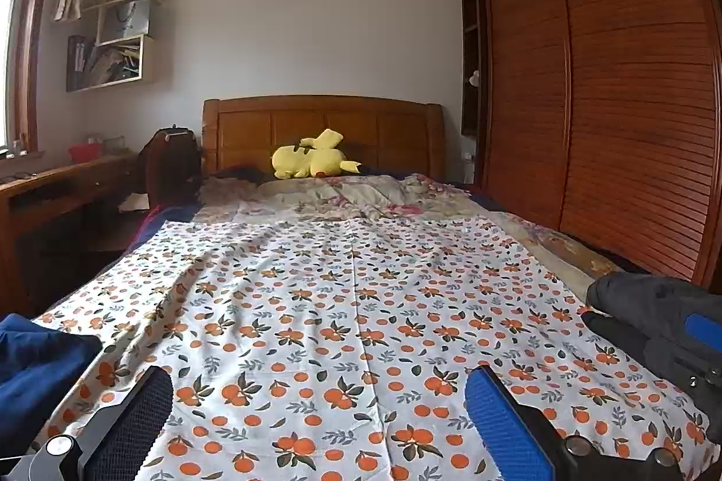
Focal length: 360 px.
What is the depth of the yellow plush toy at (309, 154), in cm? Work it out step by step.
Actual size ≈ 37.9 cm
Edge pixels: (272, 159), (340, 150)
Apparent size = √((340 − 272)² + (159 − 150)²) = 69 px
Depth = focal length × actual size / apparent size = 360 × 37.9 / 69 = 197.7 cm
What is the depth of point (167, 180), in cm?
143.1
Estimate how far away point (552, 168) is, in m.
1.195
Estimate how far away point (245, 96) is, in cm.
201.0
